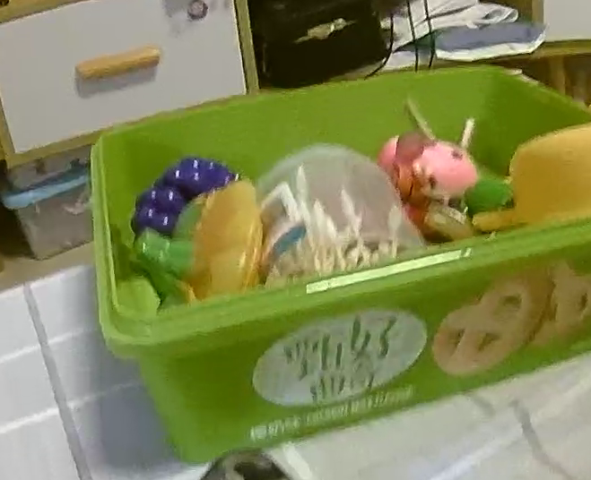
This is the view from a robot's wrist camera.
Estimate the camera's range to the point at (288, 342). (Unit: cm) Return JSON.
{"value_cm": 20.5}
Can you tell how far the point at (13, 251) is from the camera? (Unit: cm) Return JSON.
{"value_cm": 104.9}
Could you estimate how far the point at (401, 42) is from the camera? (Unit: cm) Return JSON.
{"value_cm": 105.9}
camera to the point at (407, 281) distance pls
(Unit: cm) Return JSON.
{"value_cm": 20.1}
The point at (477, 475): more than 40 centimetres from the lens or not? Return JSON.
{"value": false}
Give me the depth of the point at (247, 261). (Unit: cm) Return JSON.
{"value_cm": 22.8}
